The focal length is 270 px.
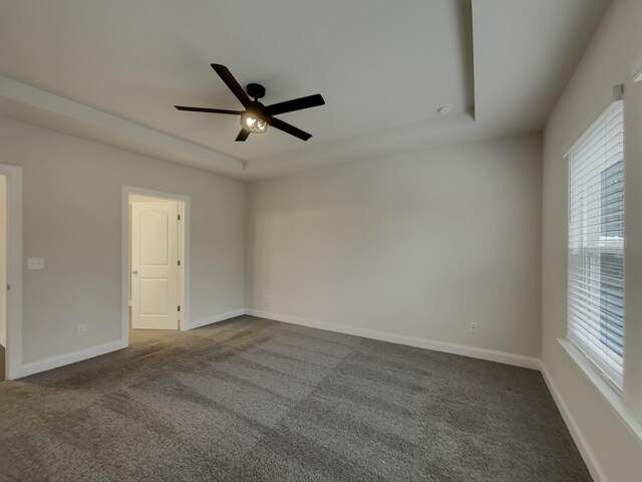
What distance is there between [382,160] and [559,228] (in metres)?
2.12

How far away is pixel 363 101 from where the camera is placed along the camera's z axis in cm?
257

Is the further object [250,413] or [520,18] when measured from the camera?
[250,413]

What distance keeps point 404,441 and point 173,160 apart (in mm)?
4175

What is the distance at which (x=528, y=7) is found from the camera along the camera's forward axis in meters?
1.41

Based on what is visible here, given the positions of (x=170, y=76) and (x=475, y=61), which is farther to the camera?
(x=170, y=76)

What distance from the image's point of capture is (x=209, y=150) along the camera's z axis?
383 cm

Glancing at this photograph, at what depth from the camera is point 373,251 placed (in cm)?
382

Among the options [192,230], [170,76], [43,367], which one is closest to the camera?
[170,76]

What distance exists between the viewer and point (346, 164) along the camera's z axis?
4.01 m

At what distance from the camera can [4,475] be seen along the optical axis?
5.09ft

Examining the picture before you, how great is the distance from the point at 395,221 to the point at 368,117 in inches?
54.9

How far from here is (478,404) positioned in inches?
89.0

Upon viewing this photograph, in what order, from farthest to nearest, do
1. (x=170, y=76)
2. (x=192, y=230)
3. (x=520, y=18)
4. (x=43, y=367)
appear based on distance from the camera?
(x=192, y=230)
(x=43, y=367)
(x=170, y=76)
(x=520, y=18)

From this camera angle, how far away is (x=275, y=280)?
4.75m

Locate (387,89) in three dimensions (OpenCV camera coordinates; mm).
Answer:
(591, -1338, 2375)

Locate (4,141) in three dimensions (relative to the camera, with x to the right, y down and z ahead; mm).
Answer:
(-3047, -961, 2580)

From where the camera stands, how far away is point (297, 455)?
67.5 inches

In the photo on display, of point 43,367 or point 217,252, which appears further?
point 217,252

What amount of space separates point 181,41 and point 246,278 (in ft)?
12.9

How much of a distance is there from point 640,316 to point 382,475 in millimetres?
1519

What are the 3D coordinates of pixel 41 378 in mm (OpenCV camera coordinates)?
(-2778, 1361, 2664)

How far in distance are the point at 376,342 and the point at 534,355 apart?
5.64ft
